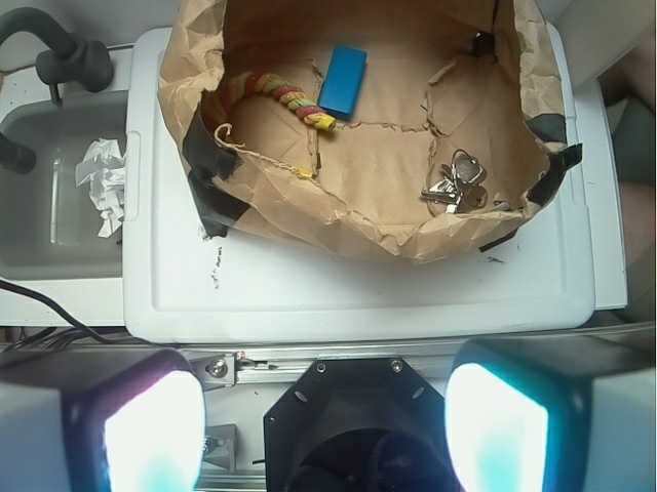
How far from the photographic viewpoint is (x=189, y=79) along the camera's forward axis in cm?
19.7

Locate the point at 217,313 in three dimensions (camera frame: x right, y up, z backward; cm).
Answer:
(-8.1, -5.3, -28.8)

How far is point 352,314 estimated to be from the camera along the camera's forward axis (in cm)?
28.5

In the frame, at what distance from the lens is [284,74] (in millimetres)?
301

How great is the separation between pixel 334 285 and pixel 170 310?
5.61 inches

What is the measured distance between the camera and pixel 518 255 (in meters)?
0.286

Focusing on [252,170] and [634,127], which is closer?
[252,170]

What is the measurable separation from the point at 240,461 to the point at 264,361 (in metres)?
0.091

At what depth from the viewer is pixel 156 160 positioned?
0.994 ft

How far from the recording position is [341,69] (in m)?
0.289

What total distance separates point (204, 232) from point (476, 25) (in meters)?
0.275

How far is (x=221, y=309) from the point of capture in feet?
0.947

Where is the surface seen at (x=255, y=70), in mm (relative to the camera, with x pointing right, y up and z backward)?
(-51, 163, -300)

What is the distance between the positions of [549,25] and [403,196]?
0.229 meters

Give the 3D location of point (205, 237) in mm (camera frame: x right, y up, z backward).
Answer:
(-93, 12, -295)

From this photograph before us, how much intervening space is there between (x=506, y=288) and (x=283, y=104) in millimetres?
253

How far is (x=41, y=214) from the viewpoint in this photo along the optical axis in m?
0.318

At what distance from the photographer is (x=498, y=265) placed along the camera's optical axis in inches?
11.25

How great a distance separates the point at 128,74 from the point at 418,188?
302mm

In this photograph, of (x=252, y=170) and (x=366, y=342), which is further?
(x=366, y=342)
